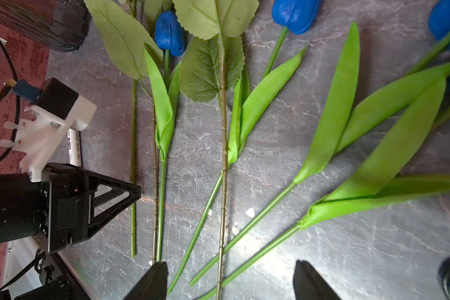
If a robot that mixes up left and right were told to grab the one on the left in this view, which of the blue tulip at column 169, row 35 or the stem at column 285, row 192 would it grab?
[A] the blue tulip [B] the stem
[B]
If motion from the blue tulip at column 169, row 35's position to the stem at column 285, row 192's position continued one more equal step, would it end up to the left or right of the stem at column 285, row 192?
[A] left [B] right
[B]
